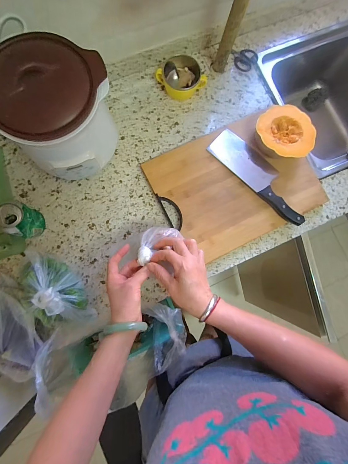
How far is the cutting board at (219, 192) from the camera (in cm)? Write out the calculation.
Edge pixels: (182, 233), (312, 166)
Actual size ~ 37.5 cm
Size in pixels = sqrt((312 - 182)**2 + (233 - 166)**2) = 146 px
Focal length ~ 230 px
Distance from the camera = focal length * actual size / size in pixels = 230 * 37.5 / 146 = 59.1 cm
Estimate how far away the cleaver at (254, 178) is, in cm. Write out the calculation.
Edge pixels: (214, 139), (304, 220)
Actual size ~ 30.5 cm
Size in pixels = sqrt((304 - 214)**2 + (220 - 139)**2) = 121 px
Distance from the camera = focal length * actual size / size in pixels = 230 * 30.5 / 121 = 58.0 cm
